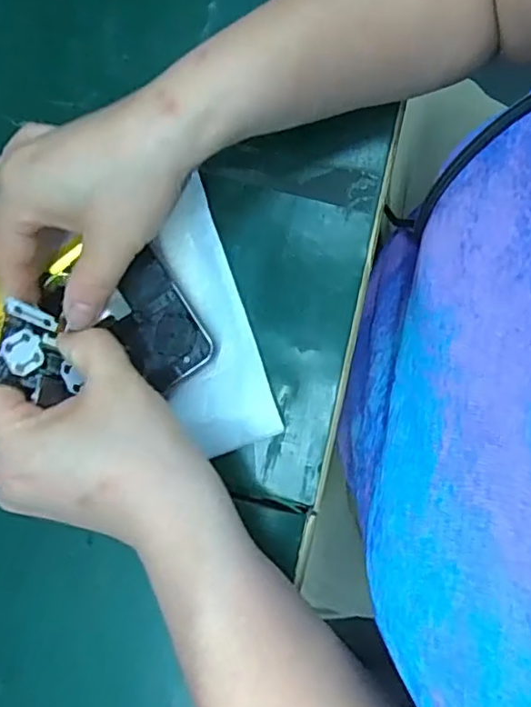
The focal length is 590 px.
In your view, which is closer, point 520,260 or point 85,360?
point 520,260

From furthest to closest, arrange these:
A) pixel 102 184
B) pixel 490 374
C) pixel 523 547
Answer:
pixel 102 184 → pixel 490 374 → pixel 523 547

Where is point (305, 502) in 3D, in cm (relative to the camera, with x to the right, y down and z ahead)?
(2.5, 8.0, 35.5)

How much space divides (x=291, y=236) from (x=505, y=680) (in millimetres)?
238

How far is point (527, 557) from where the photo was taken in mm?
191

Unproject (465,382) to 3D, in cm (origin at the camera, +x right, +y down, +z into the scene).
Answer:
(7.5, 1.0, 22.1)

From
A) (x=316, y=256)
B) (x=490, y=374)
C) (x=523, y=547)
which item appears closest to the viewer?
(x=523, y=547)

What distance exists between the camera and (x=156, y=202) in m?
0.277

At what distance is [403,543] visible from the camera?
24.4 centimetres

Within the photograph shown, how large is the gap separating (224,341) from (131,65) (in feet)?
0.616

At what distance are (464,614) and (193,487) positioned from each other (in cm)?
13.1

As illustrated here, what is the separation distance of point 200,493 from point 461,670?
0.433 feet

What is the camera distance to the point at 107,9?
1.207ft

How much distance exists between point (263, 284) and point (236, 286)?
0.051 ft

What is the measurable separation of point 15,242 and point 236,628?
0.656ft

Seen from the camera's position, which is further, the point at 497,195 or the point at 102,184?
the point at 102,184

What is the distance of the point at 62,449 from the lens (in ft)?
0.908

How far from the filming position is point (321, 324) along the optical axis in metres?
0.355

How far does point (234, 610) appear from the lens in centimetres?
28.8

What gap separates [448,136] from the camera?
1.663 ft

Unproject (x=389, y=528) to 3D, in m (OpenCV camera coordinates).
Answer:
(0.051, 0.068, 0.253)

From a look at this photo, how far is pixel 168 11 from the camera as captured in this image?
362 millimetres

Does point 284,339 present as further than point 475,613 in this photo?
Yes
